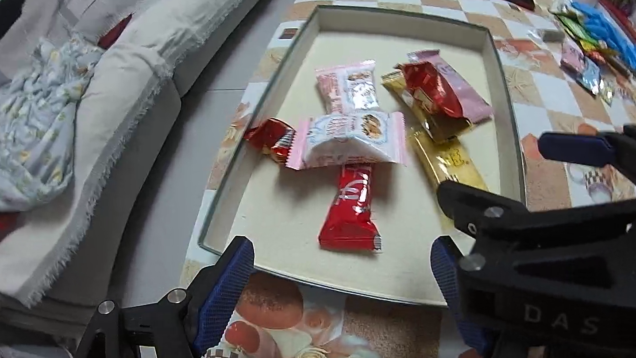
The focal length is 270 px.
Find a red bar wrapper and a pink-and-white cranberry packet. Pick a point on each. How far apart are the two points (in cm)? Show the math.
Red bar wrapper: at (350, 210), depth ≈ 16.8 cm
Pink-and-white cranberry packet: at (348, 139), depth ≈ 16.9 cm
Offset across the image ≈ 4.4 cm
Depth offset = 16.9 - 16.8 = 0.1 cm
Total distance = sqrt(offset across the image^2 + depth offset^2) = sqrt(4.4^2 + 0.1^2) = 4.4 cm
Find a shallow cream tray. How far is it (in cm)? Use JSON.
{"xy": [282, 219], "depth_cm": 19.2}
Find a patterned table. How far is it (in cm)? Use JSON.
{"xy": [313, 354], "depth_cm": 14.5}
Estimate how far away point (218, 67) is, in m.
1.113
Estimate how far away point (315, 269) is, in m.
0.173
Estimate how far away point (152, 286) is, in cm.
64.4
